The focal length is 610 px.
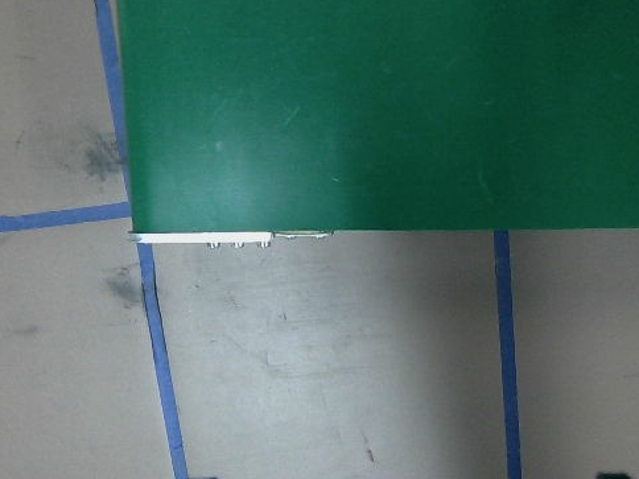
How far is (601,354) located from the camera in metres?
0.414

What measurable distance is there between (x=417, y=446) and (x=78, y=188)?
29.5cm

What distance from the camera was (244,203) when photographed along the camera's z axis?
0.339m

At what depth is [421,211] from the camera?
1.093 feet

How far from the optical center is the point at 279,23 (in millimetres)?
327

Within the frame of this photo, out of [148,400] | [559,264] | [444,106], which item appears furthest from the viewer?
[148,400]

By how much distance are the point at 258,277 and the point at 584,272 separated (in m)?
0.223

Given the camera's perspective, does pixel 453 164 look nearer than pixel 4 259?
Yes

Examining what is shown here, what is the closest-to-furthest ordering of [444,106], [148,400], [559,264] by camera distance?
[444,106]
[559,264]
[148,400]

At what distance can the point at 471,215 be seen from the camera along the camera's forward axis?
0.331 metres

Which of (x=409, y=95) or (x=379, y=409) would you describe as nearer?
(x=409, y=95)

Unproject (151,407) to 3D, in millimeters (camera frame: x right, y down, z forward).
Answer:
(-120, 120, 438)

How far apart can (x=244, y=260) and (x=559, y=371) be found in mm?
233

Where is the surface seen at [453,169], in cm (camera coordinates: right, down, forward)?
(7.3, -3.8, 32.9)

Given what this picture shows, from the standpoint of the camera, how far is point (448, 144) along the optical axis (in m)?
0.328

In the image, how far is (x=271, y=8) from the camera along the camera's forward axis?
32.7 cm

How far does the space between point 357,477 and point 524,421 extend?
0.127 metres

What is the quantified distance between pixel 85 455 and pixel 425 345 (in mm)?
259

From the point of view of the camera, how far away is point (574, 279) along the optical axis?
40.8 cm

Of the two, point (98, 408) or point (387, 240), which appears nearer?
point (387, 240)

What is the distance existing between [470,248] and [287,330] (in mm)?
138

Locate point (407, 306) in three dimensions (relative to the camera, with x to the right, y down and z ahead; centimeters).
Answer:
(6.1, 4.7, 41.7)

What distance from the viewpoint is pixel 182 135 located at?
0.337m
